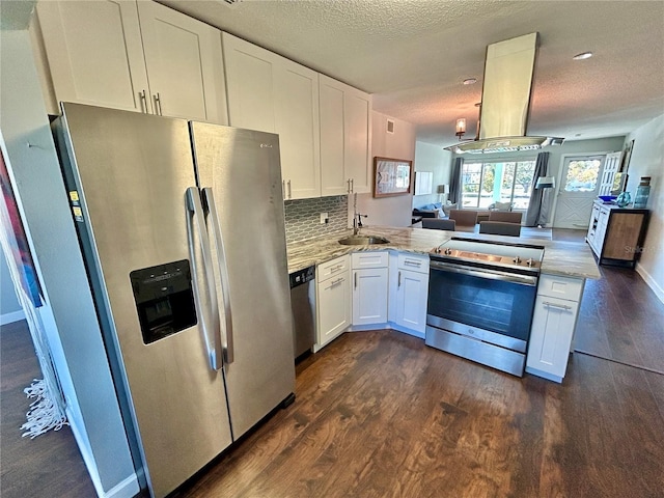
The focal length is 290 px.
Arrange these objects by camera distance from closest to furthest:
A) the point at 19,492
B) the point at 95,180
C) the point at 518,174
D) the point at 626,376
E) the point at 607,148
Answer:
1. the point at 95,180
2. the point at 19,492
3. the point at 626,376
4. the point at 607,148
5. the point at 518,174

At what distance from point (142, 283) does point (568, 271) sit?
2.48 m

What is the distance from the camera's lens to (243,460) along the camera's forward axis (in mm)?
1615

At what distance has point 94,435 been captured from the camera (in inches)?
51.8

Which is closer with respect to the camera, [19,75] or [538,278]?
[19,75]

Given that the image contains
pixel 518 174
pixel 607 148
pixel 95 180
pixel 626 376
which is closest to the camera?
pixel 95 180

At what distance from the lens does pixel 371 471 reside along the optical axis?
154 cm

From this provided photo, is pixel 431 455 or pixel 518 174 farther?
pixel 518 174

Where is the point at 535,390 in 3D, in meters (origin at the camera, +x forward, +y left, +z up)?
(2.10, -1.49, -1.03)

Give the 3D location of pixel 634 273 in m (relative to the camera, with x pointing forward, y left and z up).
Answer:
(4.52, -4.75, -0.38)

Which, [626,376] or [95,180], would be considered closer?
[95,180]

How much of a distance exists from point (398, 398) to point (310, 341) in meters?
0.81

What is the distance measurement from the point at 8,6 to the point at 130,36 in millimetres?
587

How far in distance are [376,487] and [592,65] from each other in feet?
11.8

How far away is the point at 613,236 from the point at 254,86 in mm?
5924

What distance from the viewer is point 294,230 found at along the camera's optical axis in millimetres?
2848

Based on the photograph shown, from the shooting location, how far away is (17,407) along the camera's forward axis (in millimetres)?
2090

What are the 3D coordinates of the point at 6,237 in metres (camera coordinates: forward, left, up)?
(1.57, 1.77, 0.06)

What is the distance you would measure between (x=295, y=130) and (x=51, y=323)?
1.92 m

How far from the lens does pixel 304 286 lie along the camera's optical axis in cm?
226

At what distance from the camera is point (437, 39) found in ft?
6.50

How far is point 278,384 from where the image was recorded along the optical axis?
73.3 inches

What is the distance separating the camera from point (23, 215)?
1.14 m
